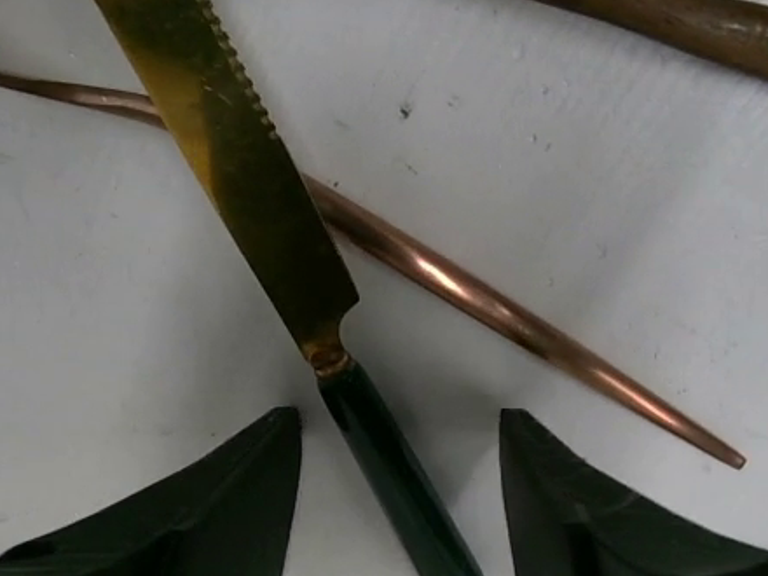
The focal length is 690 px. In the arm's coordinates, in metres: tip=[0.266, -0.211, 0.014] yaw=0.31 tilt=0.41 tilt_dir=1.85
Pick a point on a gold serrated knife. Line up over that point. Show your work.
Gold serrated knife: pixel (215, 131)
Going straight down, the gripper lands at: (395, 422)
Gap right in the picture ≈ -0.028 m
Gap up in the picture ≈ 0.064 m
Picture right, in the arm's axes = (cos(yaw), sin(yaw)) = (cos(0.31), sin(0.31)) = (0.952, 0.305)
Picture up, in the arm's axes = (-sin(yaw), cos(yaw)) = (-0.305, 0.952)
Move = gap right × picture right + gap up × picture up = -0.028 × (0.952, 0.305) + 0.064 × (-0.305, 0.952) = (-0.046, 0.052) m
Goal = tip + move = (0.266, -0.211) + (-0.046, 0.052) = (0.220, -0.159) m
Distance to move = √((-0.046)² + 0.052²) = 0.069 m
Lined up already (within 0.02 m)? 0.069 ≥ 0.02, so no
